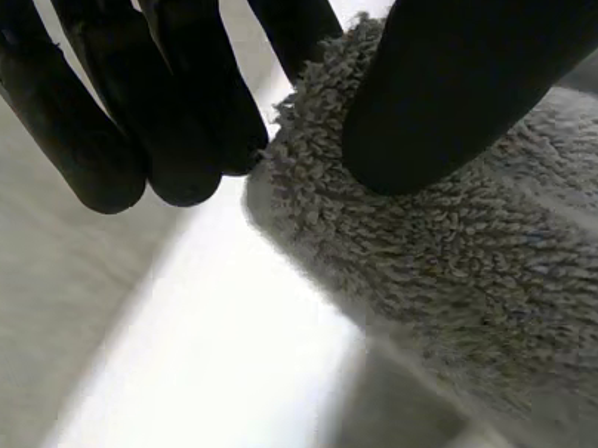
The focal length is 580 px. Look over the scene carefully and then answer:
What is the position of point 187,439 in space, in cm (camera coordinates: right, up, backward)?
(-7.8, -15.1, -40.2)

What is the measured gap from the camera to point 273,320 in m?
0.42

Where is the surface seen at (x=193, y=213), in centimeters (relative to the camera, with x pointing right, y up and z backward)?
(-12.4, 1.2, -67.0)

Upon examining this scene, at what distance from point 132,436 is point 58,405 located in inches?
6.59

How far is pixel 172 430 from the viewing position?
421 mm

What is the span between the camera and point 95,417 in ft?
1.71

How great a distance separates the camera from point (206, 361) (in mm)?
450

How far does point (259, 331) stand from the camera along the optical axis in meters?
0.42

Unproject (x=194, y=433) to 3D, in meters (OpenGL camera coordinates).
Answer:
(-0.073, -0.146, -0.400)

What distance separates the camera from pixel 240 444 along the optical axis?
0.36m

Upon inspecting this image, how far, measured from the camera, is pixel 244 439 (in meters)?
0.36

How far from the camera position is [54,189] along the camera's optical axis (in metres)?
0.59

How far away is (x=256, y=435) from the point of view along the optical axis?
0.35 metres

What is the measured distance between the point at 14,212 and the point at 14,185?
2.7 cm
